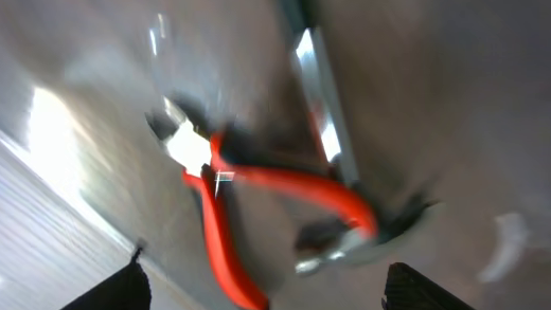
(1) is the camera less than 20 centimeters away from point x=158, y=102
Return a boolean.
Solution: True
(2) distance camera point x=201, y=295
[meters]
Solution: 0.176 meters.
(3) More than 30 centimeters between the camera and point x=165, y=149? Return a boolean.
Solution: False
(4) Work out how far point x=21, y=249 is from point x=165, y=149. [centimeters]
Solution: 8.9 centimeters.
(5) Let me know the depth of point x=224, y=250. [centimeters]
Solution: 15.7 centimeters.
